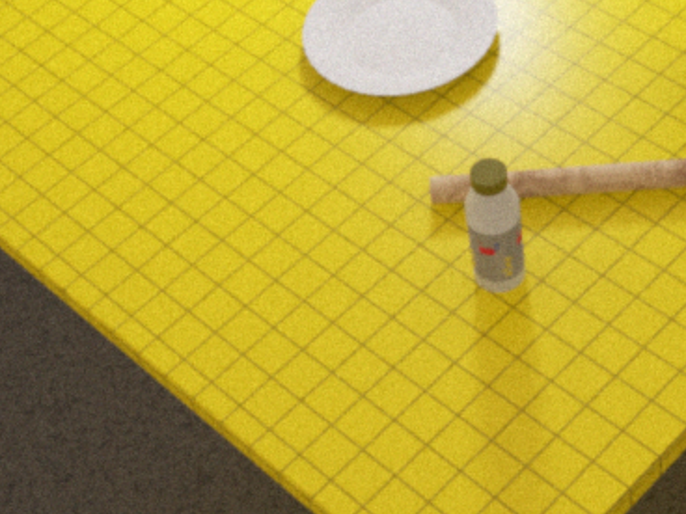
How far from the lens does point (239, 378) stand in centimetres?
128.5

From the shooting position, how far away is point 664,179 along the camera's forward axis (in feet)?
4.351

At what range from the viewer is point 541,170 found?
1.346 meters

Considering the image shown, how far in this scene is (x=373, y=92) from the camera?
144.7cm

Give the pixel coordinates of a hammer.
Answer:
[642, 175]

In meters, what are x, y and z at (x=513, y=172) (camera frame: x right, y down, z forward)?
(0.152, -0.076, 1.350)

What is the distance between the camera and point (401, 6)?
1.537m

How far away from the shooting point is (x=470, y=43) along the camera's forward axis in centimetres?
147.8

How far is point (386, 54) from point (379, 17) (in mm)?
56

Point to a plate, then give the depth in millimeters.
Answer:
(399,27), 1519 millimeters

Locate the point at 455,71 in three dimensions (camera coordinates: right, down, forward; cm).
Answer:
(10.8, -17.8, 145.0)

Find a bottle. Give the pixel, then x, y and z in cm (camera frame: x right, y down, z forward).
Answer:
(494, 228), at (12.3, -2.3, 123.3)

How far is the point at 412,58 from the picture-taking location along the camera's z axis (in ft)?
4.882

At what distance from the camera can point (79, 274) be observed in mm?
1384
